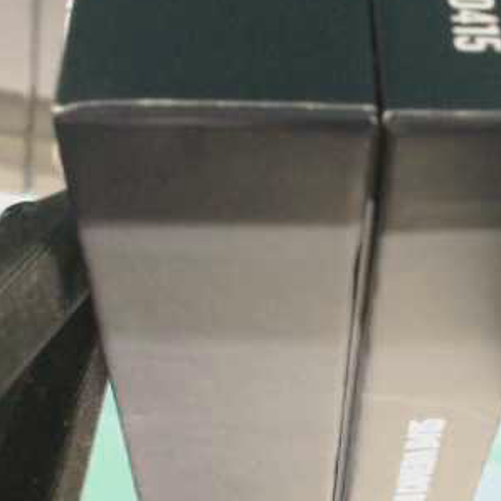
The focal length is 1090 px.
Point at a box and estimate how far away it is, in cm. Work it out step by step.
Pixel: (216, 108)
Edges: (56, 126), (375, 126)
Size in pixels = 375 − 56 = 319 px
Physical size ≈ 2.6 cm
Depth = focal length × physical size / size in pixels = 1090 × 2.6 / 319 = 8.9 cm
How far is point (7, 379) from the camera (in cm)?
10.1
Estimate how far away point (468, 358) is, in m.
0.122
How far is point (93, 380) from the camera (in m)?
0.130
